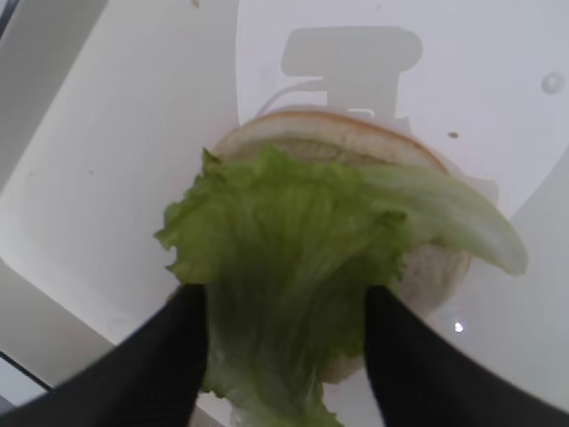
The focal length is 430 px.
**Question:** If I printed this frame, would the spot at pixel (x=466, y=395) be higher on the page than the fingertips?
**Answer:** No.

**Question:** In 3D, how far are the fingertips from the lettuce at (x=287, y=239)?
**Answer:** The lettuce at (x=287, y=239) is 2.8 cm away.

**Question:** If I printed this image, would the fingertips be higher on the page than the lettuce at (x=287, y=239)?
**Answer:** No.

